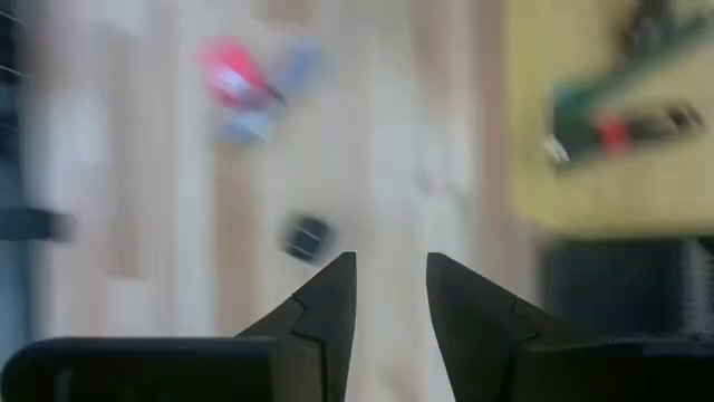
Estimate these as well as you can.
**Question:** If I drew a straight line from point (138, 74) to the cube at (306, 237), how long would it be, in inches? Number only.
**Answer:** 8.0

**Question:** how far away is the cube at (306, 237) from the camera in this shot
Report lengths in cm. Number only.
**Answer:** 26.6

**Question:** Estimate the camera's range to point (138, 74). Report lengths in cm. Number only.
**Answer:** 30.4

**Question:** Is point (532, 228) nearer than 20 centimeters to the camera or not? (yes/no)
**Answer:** No

